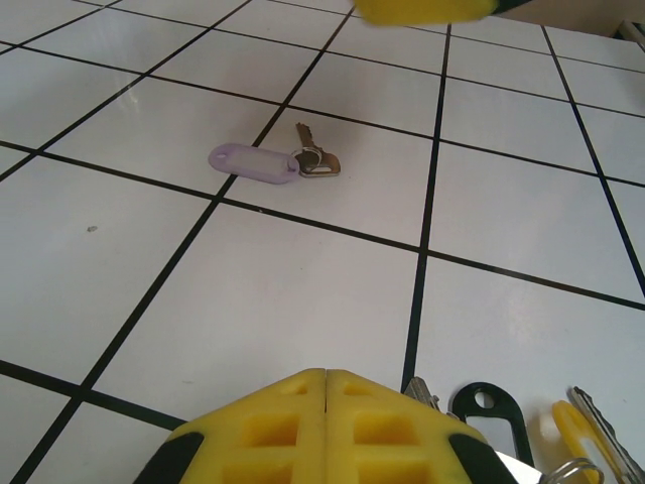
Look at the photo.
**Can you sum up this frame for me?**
A yellow gripper is over a white tiled surface, with a purple-tagged set of keys further ahead and more tagged keys at the lower right.

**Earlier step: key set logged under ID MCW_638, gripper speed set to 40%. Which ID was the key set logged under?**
MCW_638

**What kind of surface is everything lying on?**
White tiles with dark grout lines

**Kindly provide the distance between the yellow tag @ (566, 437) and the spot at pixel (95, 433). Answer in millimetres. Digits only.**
145

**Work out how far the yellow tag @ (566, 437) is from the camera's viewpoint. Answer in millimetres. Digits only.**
124

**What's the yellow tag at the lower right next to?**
It's next to a black tag and some metal keys.

